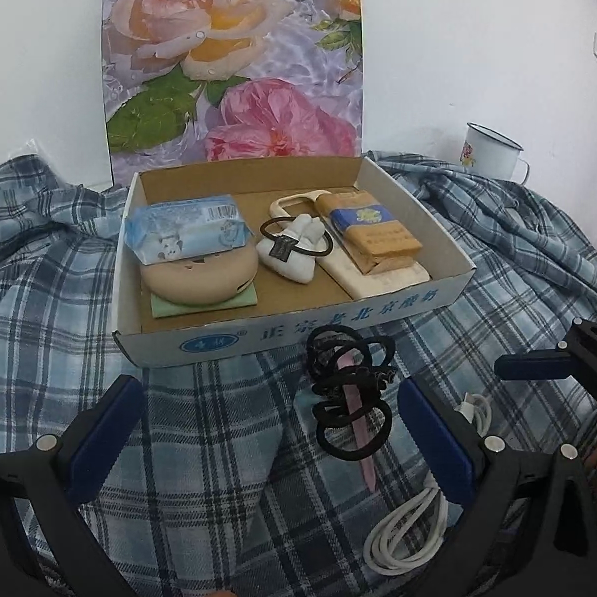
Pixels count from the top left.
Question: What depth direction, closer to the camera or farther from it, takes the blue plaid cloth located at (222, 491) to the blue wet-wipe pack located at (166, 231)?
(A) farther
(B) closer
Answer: A

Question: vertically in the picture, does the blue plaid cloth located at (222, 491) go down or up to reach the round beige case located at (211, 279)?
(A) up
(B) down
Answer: A

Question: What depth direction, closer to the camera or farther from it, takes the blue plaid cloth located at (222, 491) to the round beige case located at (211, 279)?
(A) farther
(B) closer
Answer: A

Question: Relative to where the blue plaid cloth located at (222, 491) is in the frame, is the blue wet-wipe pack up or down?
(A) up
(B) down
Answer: A

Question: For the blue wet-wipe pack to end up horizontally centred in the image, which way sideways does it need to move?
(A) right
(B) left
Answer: A

